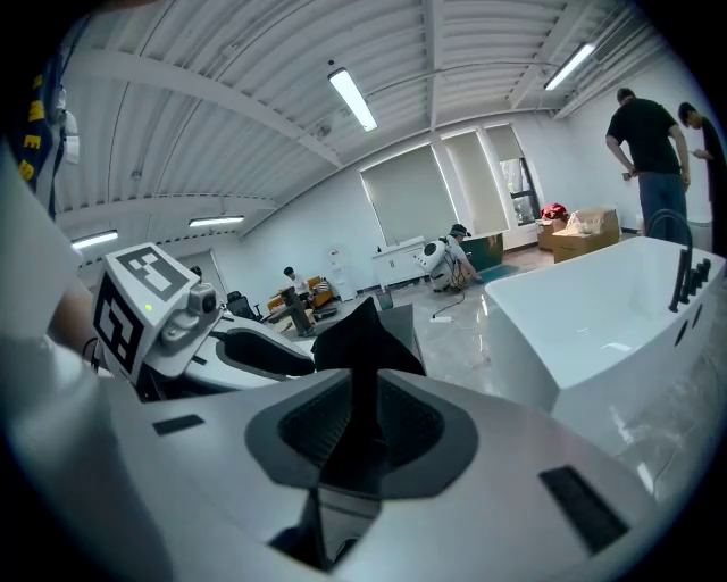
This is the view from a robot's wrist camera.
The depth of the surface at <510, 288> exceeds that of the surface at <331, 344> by 1.1 ft.
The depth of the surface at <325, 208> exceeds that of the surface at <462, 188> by 2.7 ft.
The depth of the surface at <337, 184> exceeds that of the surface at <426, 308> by 4.2 ft.
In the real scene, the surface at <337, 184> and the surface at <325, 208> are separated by 2.0 ft, point to point.
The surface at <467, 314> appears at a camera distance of 5.3 ft.
